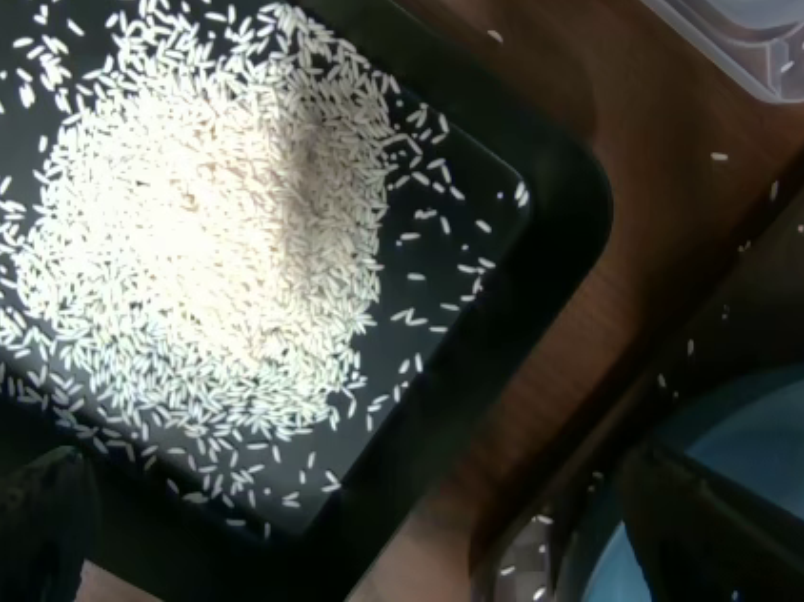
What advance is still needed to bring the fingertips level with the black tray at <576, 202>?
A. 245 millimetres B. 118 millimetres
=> B
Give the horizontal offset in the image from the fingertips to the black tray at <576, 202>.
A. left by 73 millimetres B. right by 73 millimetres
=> B
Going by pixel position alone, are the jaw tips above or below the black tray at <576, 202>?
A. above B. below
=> B
